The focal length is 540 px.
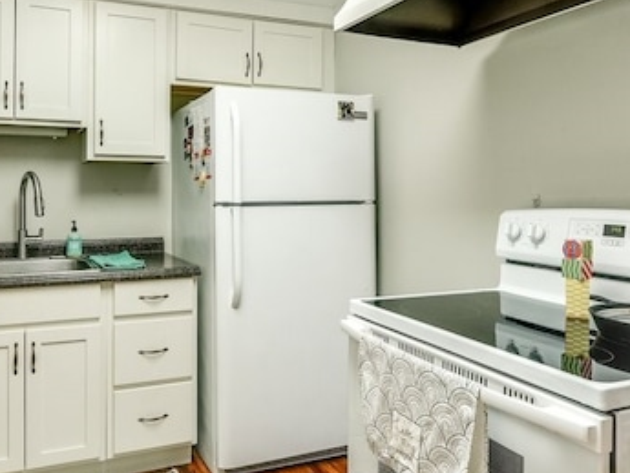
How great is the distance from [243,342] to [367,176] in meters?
0.95

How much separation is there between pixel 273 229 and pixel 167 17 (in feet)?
3.99

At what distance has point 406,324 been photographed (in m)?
1.35

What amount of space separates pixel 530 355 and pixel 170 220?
2.20 meters

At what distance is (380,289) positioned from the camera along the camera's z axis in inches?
109

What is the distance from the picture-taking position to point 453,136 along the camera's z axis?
226 centimetres

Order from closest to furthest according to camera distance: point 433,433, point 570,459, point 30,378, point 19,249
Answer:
point 570,459 < point 433,433 < point 30,378 < point 19,249

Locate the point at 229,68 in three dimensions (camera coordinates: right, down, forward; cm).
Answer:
(-46, -88, 271)

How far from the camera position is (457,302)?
1.65m

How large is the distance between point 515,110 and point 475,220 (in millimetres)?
440

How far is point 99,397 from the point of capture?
7.27ft

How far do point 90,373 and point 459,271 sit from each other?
1570 millimetres

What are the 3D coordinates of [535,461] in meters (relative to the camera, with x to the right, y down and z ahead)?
(0.37, 0.38, 1.02)

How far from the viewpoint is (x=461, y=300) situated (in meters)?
1.68

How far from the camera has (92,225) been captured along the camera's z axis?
271 centimetres

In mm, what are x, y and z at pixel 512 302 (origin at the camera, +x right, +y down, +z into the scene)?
(547, 179, 1647)

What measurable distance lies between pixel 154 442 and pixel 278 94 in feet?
5.32

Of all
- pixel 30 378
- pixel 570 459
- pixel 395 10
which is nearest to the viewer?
pixel 570 459

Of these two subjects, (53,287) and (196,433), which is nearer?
(53,287)

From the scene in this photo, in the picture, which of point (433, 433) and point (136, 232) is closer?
point (433, 433)

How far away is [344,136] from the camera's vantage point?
2.47m

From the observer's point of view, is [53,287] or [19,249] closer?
[53,287]

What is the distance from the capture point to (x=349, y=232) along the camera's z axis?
99.4 inches
